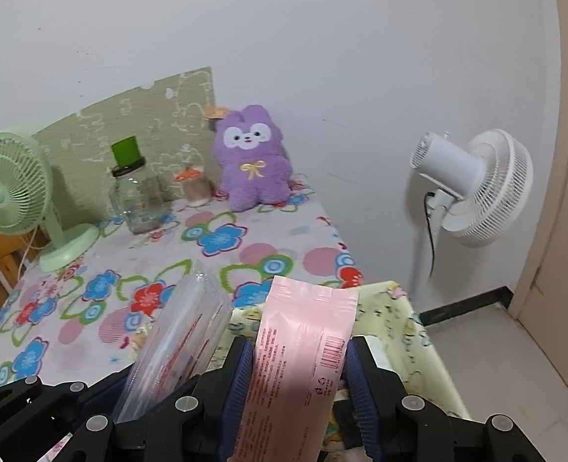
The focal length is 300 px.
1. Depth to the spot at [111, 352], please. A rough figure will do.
~31cm
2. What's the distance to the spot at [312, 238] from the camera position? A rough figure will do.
~46cm
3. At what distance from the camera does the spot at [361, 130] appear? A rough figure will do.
~69cm
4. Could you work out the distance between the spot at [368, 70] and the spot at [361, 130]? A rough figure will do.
~15cm
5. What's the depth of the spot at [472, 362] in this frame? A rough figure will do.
~93cm
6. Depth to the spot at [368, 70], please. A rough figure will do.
~62cm
